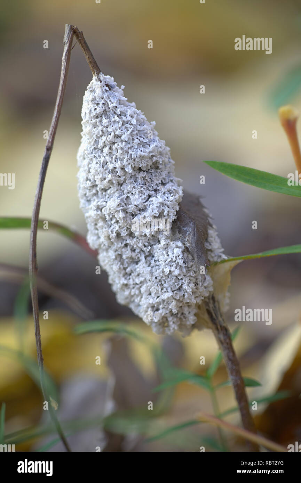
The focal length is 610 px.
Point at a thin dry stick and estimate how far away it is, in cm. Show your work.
Position in the image: (38, 210)
Edges: (66, 28), (66, 448)
Span in the image = 448 - 28 = 420 px
Actual span: about 8.4 cm
Depth = focal length * actual span / span in the image = 610 * 8.4 / 420 = 12.2 cm
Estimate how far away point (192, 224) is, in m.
0.131
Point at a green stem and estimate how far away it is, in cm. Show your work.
Position in the image: (218, 415)
Edges: (210, 377), (224, 450)
Span in the image = sqrt((224 - 210)^2 + (450 - 377)^2) = 74 px
Actual span: about 2.1 cm
Depth = focal length * actual span / span in the image = 610 * 2.1 / 74 = 17.3 cm
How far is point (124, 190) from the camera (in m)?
0.129
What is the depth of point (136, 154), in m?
0.126
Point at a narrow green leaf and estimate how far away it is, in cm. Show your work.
Position in the image: (261, 401)
Edges: (220, 415), (291, 392)
Span in the image = sqrt((291 - 220)^2 + (415 - 392)^2) = 75 px
Actual span: about 2.0 cm
Depth = focal length * actual span / span in the image = 610 * 2.0 / 75 = 16.3 cm
